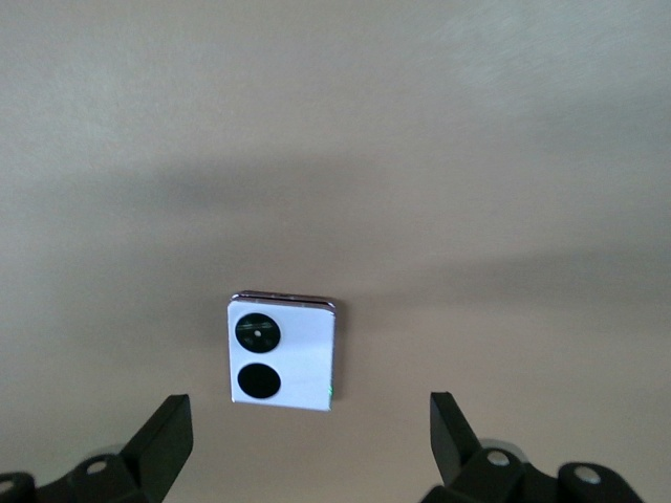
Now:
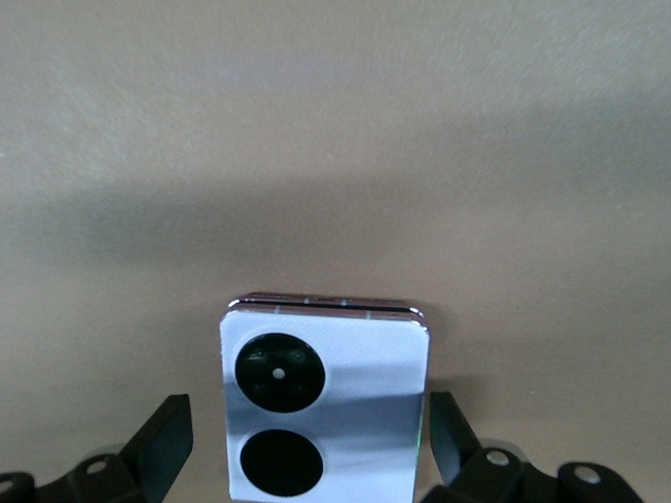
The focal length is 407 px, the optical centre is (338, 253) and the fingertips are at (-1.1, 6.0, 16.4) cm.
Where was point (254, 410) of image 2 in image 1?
[244, 352]
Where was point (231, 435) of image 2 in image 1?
[232, 365]
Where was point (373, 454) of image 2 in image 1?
[305, 378]
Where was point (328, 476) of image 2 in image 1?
[283, 388]
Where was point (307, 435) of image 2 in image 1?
[273, 366]
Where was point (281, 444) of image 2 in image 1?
[259, 371]
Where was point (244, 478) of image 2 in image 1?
[239, 389]
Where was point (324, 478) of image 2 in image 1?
[281, 389]
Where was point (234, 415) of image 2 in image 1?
[234, 355]
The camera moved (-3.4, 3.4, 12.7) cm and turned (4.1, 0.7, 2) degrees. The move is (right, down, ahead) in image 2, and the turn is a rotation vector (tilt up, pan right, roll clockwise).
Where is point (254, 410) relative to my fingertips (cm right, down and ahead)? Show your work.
In image 1: (244, 352)
Lens distortion: small
With the camera's turn undone = (244, 352) rotated by (-4.1, -0.7, -2) degrees = (241, 387)
Shift in y = 387 - 410 = -23 px
Pixels from centre = 387 - 253 = 134 px
Depth = (focal length * move down - pixels from centre * move ahead) / shift = (407 * 3.4 - 134 * 12.7) / (-23) = (1383.8 - 1701.8) / (-23) = -318 / (-23) = 13.8 cm
Right of the camera = (x - centre x) * depth / focal length = (254 - 338) * 13.8 / 407 = -2.8 cm
Down from the camera = (y - centre y) * depth / focal length = (410 - 253) * 13.8 / 407 = 5.3 cm
From the fingertips = (right, down, depth) - fingertips = (-2.8, 5.3, 13.8) - (-1.1, 6.0, 16.4) = (-1.7, -0.7, -2.6) cm
If I closed now, would that point be between the fingertips? yes
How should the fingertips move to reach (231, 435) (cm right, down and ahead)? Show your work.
In image 1: (232, 365)
Lens distortion: small
With the camera's turn undone = (232, 365) rotated by (-4.1, -0.7, -2) degrees = (229, 401)
Shift in y = 401 - 435 = -34 px
Pixels from centre = 401 - 253 = 148 px
Depth = (focal length * move down - pixels from centre * move ahead) / shift = (407 * 3.4 - 148 * 12.7) / (-34) = (1383.8 - 1879.6) / (-34) = -495.8 / (-34) = 14.6 cm
Right of the camera = (x - centre x) * depth / focal length = (231 - 338) * 14.6 / 407 = -3.8 cm
Down from the camera = (y - centre y) * depth / focal length = (435 - 253) * 14.6 / 407 = 6.5 cm
From the fingertips = (right, down, depth) - fingertips = (-3.8, 6.5, 14.6) - (-1.1, 6.0, 16.4) = (-2.7, 0.5, -1.8) cm
If I closed now, would that point be between the fingertips? maybe
